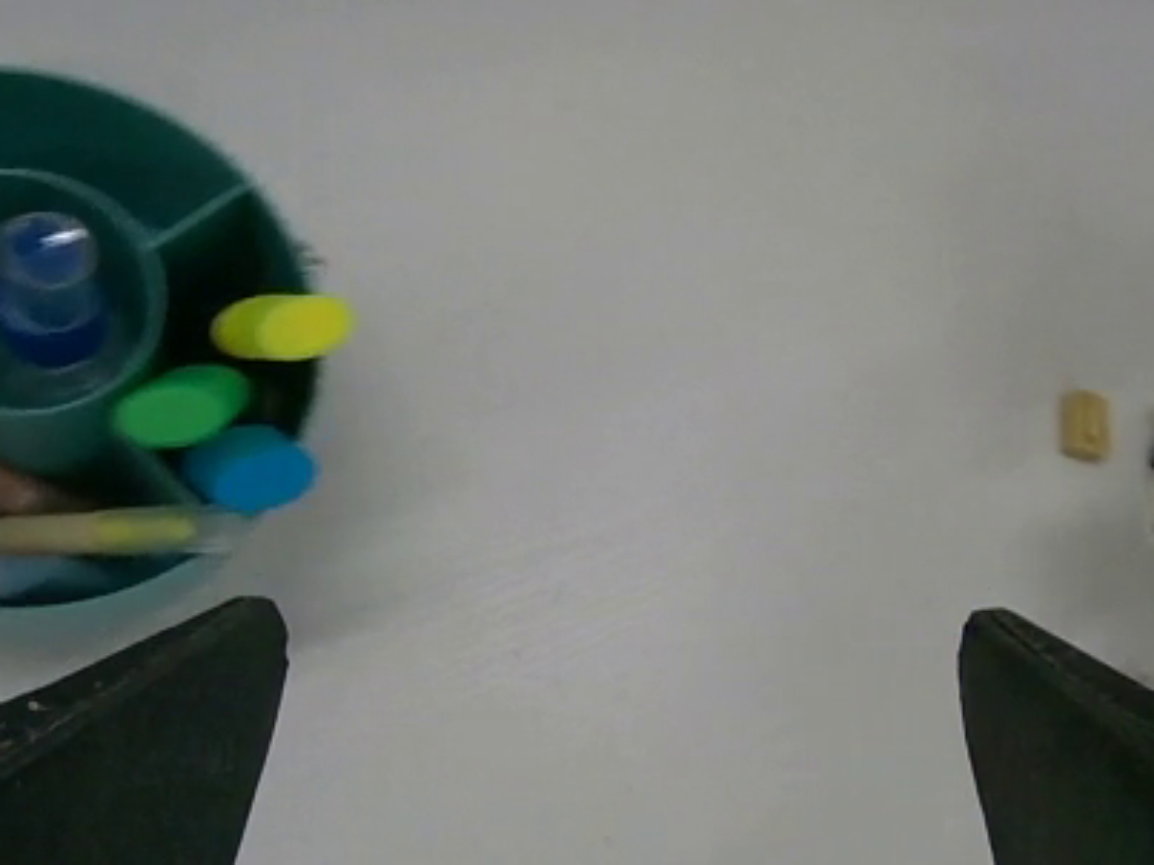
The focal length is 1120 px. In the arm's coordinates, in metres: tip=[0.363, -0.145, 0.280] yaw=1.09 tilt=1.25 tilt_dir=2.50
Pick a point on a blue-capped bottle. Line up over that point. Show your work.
Blue-capped bottle: pixel (52, 336)
Going straight down, the gripper lands at: (303, 773)
Offset right in the image ~ -0.084 m
Offset up in the image ~ 0.083 m
Image right, in the arm's axes = (cos(yaw), sin(yaw)) = (cos(1.09), sin(1.09)) = (0.462, 0.887)
Image up, in the arm's axes = (-sin(yaw), cos(yaw)) = (-0.887, 0.462)
Move = offset right * image right + offset up * image up = -0.084 * (0.462, 0.887) + 0.083 * (-0.887, 0.462) = (-0.112, -0.036) m
Goal = tip + move = (0.363, -0.145) + (-0.112, -0.036) = (0.251, -0.181) m
Distance to move = sqrt((-0.112)**2 + (-0.036)**2) = 0.118 m
Already lined up (within 0.02 m)? 0.118 >= 0.02, so no
